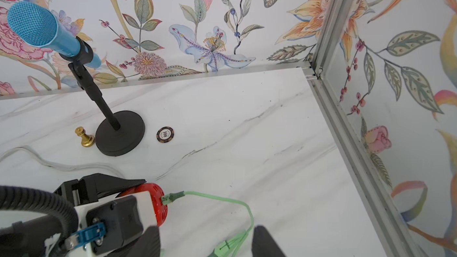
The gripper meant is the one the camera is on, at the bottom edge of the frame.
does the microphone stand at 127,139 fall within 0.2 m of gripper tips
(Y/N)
N.
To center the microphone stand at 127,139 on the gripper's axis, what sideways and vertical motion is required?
Left: 0.176 m, down: 0.169 m.
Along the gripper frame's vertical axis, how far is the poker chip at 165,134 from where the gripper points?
Down: 0.169 m.
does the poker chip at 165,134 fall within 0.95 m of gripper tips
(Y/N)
Y.
